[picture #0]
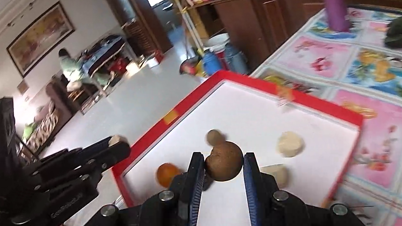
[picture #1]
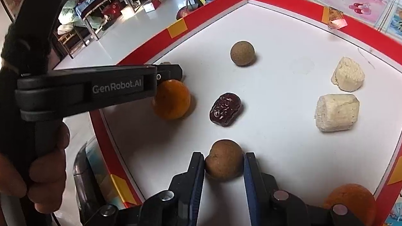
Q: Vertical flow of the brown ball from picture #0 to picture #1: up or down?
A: Up
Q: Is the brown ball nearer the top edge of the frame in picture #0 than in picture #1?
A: No
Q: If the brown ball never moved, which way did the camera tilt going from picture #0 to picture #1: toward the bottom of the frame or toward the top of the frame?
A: Toward the bottom of the frame
